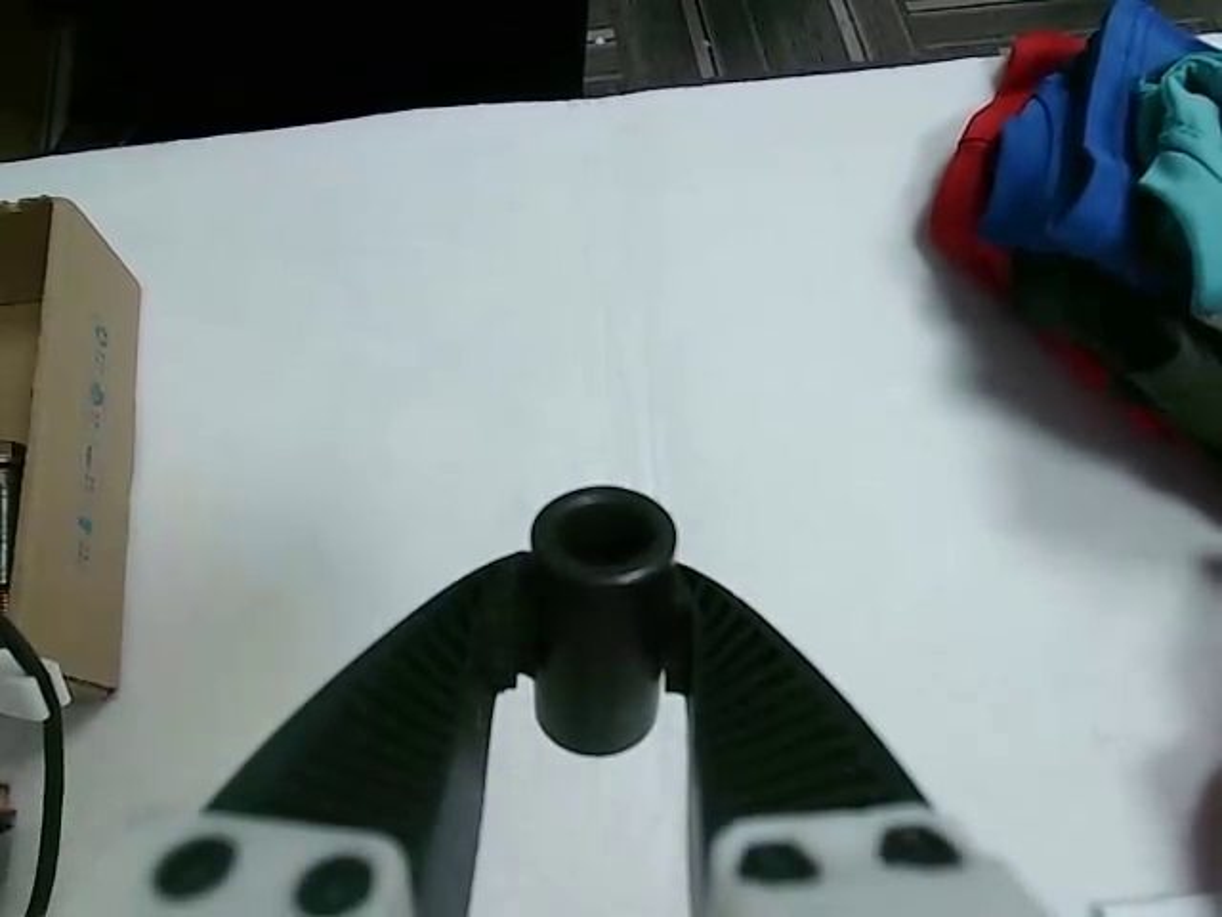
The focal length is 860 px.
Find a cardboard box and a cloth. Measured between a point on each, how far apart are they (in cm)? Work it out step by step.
Cardboard box: pixel (69, 297), depth ≈ 27.3 cm
Cloth: pixel (1062, 182), depth ≈ 29.9 cm
Difference across the image ≈ 33.0 cm
Depth difference = 29.9 - 27.3 = 2.6 cm
Distance = sqrt(difference across the image^2 + depth difference^2) = sqrt(33.0^2 + 2.6^2) = 33.1 cm
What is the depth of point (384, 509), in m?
0.296
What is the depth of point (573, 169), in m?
0.354
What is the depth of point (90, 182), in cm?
34.6
